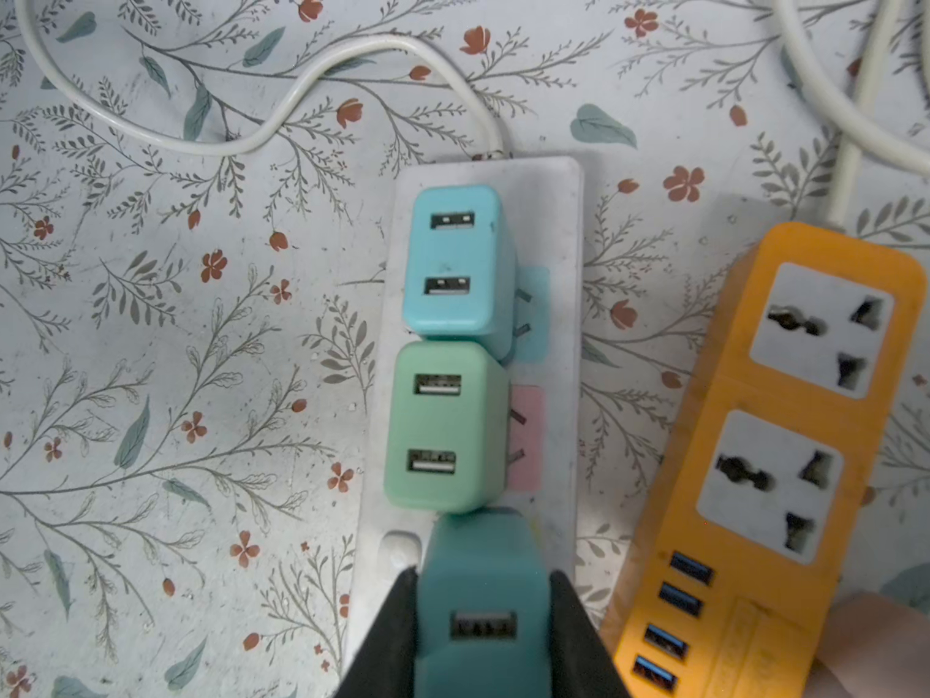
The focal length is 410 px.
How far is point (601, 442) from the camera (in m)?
0.168
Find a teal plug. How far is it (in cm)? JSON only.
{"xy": [484, 591], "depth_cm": 7.8}
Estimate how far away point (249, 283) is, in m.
0.214
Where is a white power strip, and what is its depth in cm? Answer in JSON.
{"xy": [536, 185], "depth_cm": 16.0}
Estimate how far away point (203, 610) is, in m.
0.188
